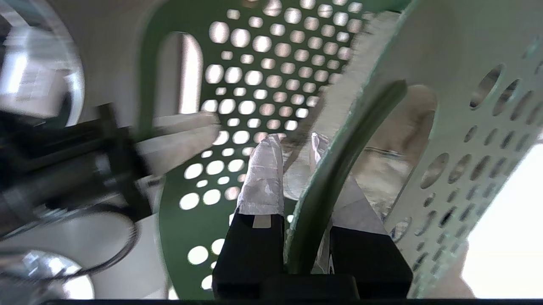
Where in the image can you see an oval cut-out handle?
[398, 140]

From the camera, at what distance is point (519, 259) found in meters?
0.404

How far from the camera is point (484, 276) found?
1.428ft

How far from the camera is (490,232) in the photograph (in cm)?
42.4

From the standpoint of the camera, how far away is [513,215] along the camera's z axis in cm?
40.4

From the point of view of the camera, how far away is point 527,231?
1.294ft

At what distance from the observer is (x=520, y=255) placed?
0.403 metres
